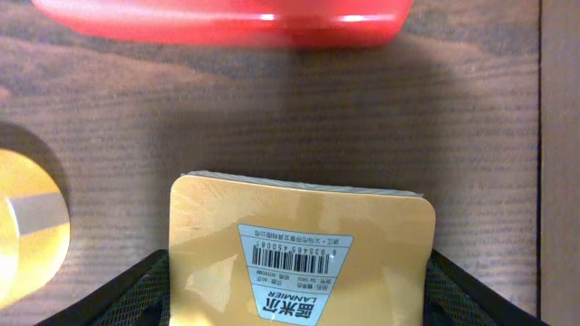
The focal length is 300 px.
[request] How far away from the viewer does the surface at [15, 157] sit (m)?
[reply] About 0.100 metres from the camera.
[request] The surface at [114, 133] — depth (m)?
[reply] About 0.102 metres.
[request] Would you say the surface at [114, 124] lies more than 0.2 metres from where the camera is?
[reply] no
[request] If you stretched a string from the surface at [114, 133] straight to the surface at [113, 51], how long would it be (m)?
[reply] approx 0.028 metres
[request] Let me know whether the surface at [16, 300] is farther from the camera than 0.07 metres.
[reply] yes
